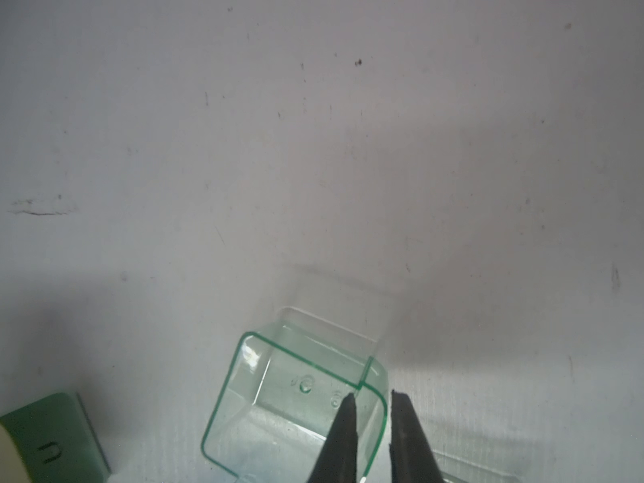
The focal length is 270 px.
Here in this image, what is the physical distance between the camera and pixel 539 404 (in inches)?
4.25

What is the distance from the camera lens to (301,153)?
0.433 ft

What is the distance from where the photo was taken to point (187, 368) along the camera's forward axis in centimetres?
14.5

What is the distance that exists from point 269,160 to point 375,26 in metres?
0.075

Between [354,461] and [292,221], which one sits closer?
[354,461]

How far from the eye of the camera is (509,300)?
0.364 feet

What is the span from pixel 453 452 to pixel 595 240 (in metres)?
0.110

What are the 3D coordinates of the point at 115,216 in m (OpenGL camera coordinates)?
(-0.104, 0.012, -0.153)

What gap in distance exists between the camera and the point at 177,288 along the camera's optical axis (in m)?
0.145

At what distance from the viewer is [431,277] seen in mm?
119

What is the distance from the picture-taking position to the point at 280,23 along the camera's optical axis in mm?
134

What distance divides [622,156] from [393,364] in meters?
0.131

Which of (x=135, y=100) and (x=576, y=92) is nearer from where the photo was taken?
(x=576, y=92)

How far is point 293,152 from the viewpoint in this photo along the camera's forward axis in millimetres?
133

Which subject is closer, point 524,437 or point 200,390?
point 524,437

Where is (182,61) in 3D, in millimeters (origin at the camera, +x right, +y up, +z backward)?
(-67, 82, -145)

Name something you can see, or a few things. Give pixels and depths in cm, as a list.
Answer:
- green tray [287,397]: 13.4 cm

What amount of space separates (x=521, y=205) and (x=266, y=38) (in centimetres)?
13.9
